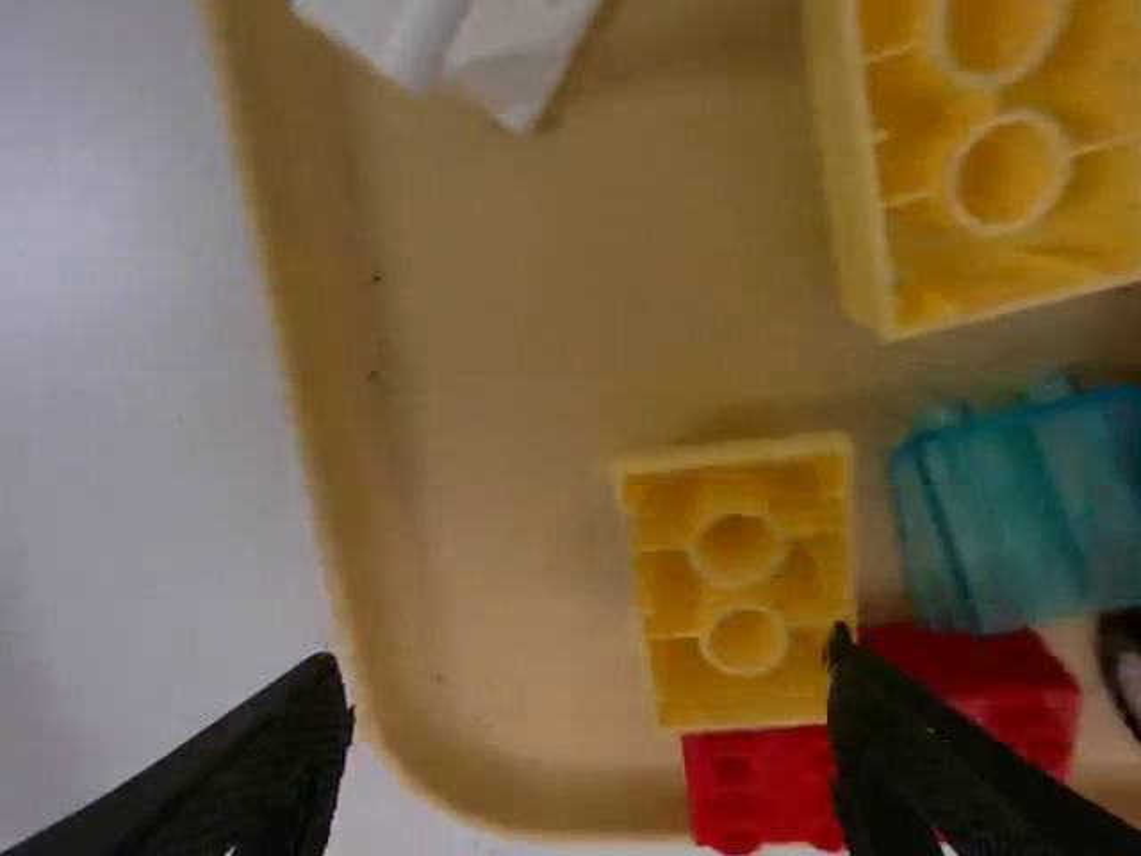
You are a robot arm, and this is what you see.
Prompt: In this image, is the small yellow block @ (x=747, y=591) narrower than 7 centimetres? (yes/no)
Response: Yes.

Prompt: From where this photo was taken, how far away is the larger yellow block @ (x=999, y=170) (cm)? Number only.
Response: 8.1

